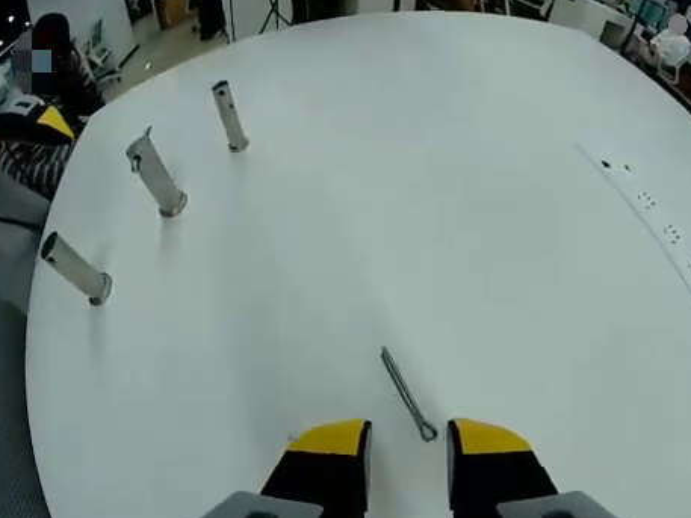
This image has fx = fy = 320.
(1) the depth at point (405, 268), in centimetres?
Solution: I'd say 18.1cm.
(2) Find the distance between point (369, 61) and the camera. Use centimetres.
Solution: It's about 33.2cm away.
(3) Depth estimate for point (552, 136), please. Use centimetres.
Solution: I'd say 24.6cm.
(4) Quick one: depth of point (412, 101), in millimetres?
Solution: About 275mm from the camera.
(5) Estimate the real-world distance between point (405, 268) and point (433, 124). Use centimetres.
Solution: About 14.8cm, straight-line.
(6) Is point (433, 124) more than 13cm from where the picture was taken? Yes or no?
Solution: Yes
